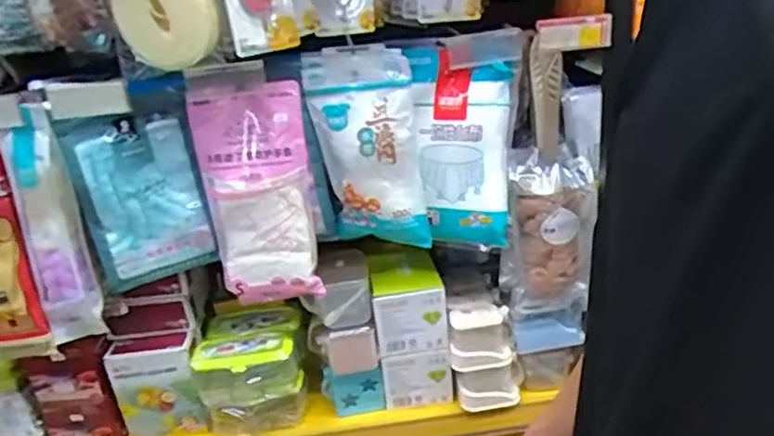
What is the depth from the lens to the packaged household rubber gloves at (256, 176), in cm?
93.1
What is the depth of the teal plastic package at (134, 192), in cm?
91.0
